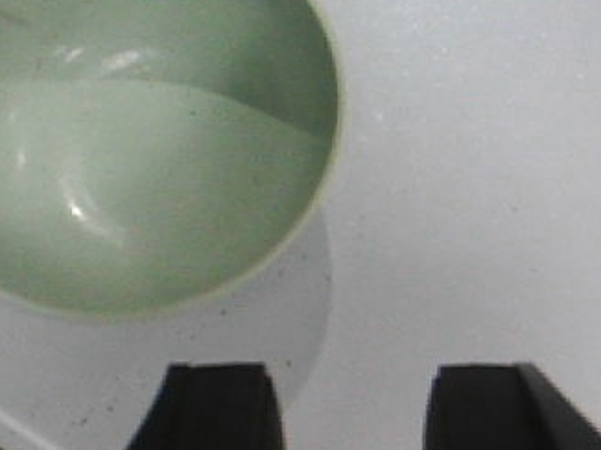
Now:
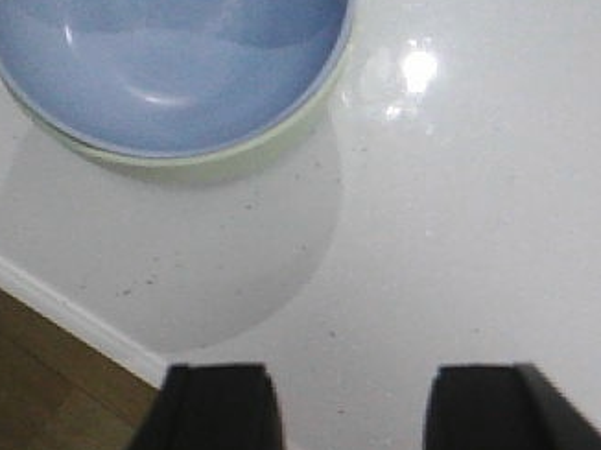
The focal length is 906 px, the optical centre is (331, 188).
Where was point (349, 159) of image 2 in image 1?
[340, 250]
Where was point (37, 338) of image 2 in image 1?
hidden
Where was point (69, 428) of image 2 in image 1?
hidden
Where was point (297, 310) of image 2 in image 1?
hidden
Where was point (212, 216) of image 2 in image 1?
[182, 324]
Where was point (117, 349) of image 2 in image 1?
out of view
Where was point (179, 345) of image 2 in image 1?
out of view
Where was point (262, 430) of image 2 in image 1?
on the gripper
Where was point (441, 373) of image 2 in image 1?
on the gripper
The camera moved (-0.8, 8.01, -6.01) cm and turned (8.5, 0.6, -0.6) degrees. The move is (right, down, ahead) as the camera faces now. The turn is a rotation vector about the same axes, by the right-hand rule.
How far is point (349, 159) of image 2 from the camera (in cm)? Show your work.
In image 1: (340, 250)
Lens distortion: small
Without the rotation = (340, 250) rotated by (-8.5, -0.6, 0.6) degrees = (329, 387)
Parallax in y = 387 - 159 = 228 px
Pixels from centre = 387 - 188 = 199 px
Depth = (focal length * move down - pixels from centre * move ahead) / parallax = (906 * 8.01 - 199 * (-6.01)) / 228 = (7257.06 - (-1195.99)) / 228 = 8453.05 / 228 = 37.1 cm
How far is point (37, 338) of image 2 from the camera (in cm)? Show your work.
In image 1: hidden, so can't triangulate
Depth by eye ~ 107.9 cm
